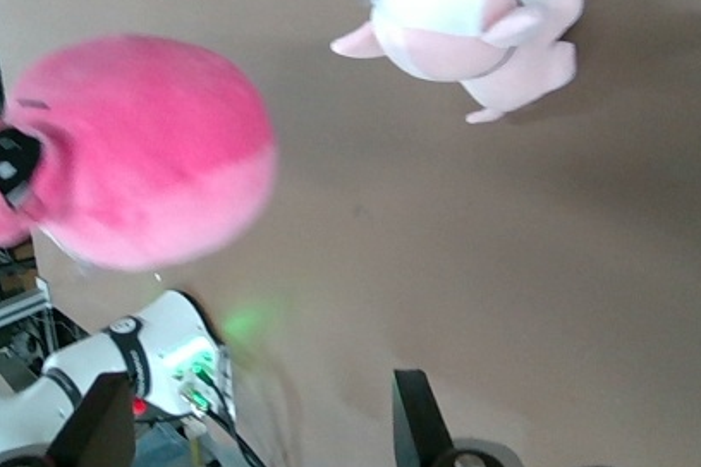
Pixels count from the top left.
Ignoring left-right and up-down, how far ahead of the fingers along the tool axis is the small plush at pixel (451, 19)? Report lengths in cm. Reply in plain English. The gripper's remaining advance to be level with the small plush at pixel (451, 19) is 30.4 cm.
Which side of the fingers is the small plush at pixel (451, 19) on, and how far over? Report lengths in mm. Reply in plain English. Measured sideways from the fingers, the position of the small plush at pixel (451, 19) is 113 mm right.
